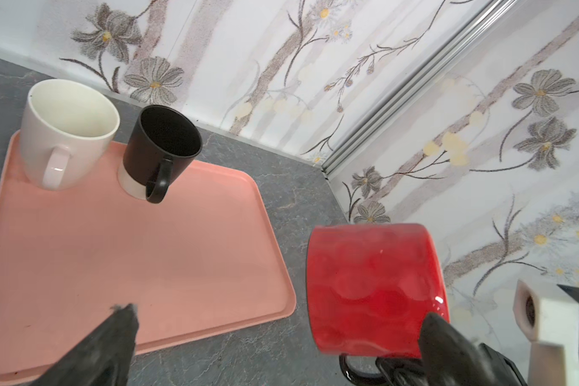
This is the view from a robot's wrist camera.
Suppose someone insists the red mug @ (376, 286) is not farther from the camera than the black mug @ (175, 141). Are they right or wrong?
Right.

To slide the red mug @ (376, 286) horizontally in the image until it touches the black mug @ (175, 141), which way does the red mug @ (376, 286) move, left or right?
Left.

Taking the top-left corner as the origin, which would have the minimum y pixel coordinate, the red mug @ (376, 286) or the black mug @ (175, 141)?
The black mug.

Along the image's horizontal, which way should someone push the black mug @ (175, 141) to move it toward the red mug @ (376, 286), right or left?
Right.

